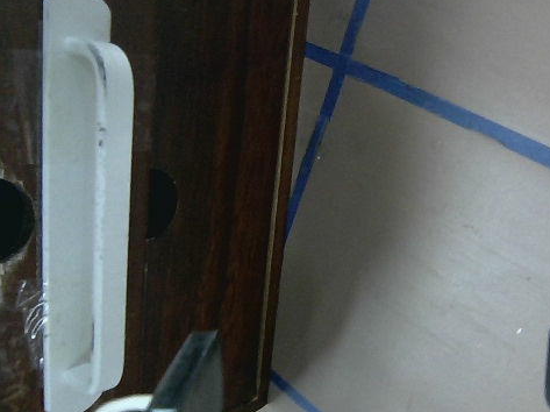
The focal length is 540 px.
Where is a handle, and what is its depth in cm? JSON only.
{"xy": [86, 75], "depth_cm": 22.9}
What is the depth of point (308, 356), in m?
0.385
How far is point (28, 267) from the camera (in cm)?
23.9
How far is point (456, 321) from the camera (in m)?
0.319
